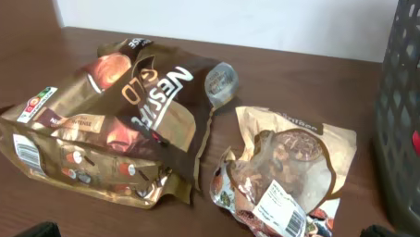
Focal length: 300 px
(1) Guess how far the brown Nescafe bag at 112,125 is from the lens.
Solution: The brown Nescafe bag at 112,125 sits about 275mm away.
(2) Which object lies further away from the lens, the spot at pixel 184,55 or the small snack bag at 283,185?
Solution: The spot at pixel 184,55 sits farther back.
(3) How far does the camera sit from the spot at pixel 244,5?
Solution: That's 571mm.
(4) Estimate the distance from the camera to the spot at pixel 355,35.
Solution: Looks like 545mm.
(5) What distance is there between the brown Nescafe bag at 112,125 and the small snack bag at 283,185?
Solution: Somewhere around 170mm.
(6) what is distance of the spot at pixel 51,146 to the camera
Solution: It's roughly 283mm from the lens.
